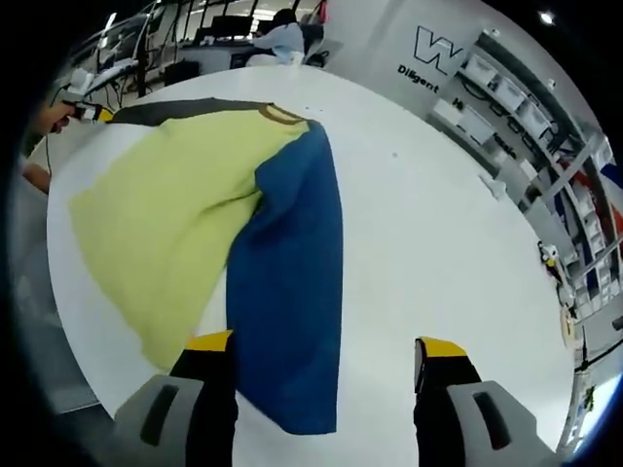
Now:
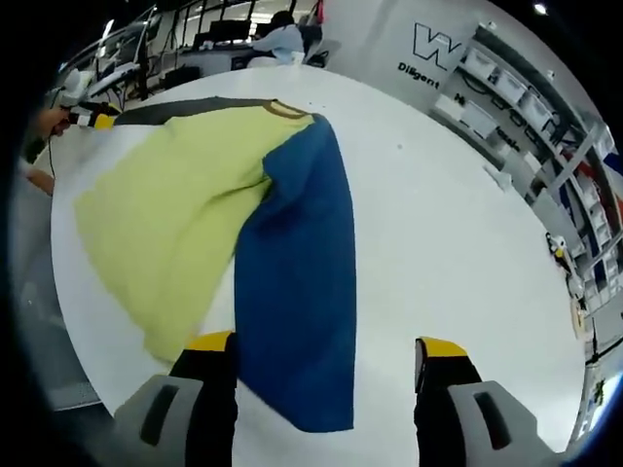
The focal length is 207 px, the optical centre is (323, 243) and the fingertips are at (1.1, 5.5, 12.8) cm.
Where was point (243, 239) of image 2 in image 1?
[235, 251]
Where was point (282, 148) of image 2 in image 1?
[276, 158]
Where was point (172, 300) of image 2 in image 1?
[167, 306]
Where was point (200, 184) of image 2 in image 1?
[194, 192]
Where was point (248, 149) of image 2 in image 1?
[243, 155]
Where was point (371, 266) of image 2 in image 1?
[358, 276]
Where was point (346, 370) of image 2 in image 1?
[330, 375]
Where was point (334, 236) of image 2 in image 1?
[323, 248]
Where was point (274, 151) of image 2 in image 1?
[266, 162]
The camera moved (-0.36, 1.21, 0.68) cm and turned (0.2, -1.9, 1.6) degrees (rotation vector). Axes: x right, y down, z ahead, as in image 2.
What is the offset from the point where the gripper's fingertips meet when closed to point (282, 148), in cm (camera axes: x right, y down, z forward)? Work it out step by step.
Same point in image 1: (276, 158)
Lens distortion: too large to triangulate
Depth by eye ≈ 21.0 cm
Right of the camera ≈ -4.5 cm
Down from the camera ≈ -10.6 cm
From the fingertips = (right, down, depth) - fingertips = (-4.5, -10.6, 21.0) - (1.1, 5.5, 12.8) = (-5.6, -16.1, 8.2) cm
Between the fingers? no
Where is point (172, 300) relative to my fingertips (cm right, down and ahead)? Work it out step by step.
Same point in image 1: (167, 306)
Lens distortion: too large to triangulate
Depth by eye ≈ 13.1 cm
Right of the camera ≈ -12.4 cm
Down from the camera ≈ 4.7 cm
From the fingertips = (right, down, depth) - fingertips = (-12.4, 4.7, 13.1) - (1.1, 5.5, 12.8) = (-13.5, -0.8, 0.3) cm
Between the fingers? no
